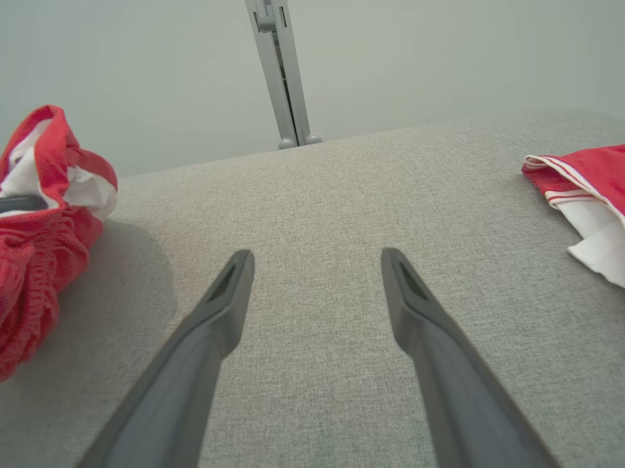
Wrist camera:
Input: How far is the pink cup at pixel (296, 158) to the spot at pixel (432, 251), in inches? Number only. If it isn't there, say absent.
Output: absent
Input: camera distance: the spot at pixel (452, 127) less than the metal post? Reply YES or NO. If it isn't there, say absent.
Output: YES
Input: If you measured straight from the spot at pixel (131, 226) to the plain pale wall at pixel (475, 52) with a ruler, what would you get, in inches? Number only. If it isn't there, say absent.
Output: 28.2
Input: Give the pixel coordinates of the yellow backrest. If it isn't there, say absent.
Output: absent
